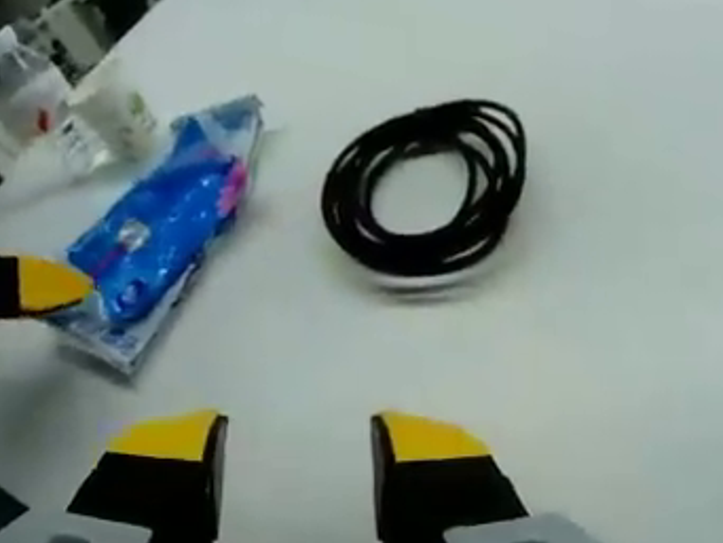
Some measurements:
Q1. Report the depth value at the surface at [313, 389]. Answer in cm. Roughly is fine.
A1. 20

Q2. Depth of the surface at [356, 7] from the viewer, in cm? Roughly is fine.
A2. 42

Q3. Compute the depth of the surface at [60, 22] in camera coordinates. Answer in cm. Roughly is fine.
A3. 277

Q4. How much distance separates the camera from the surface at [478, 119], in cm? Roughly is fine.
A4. 24

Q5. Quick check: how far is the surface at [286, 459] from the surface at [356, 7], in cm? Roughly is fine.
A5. 44

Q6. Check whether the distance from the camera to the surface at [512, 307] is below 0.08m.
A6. no

